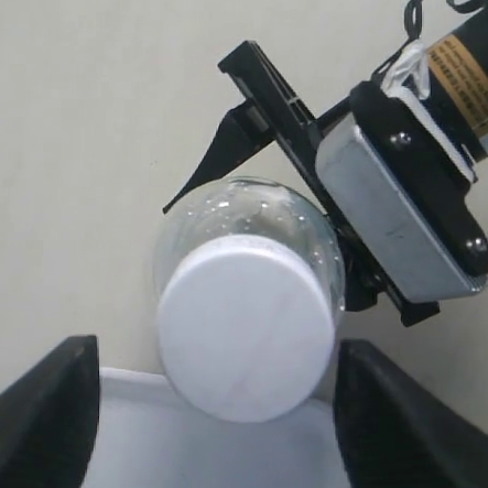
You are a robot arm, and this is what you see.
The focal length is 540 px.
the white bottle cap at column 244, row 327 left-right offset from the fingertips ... Right: 0.5 cm.
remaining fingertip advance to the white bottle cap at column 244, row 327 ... 0.8 cm.
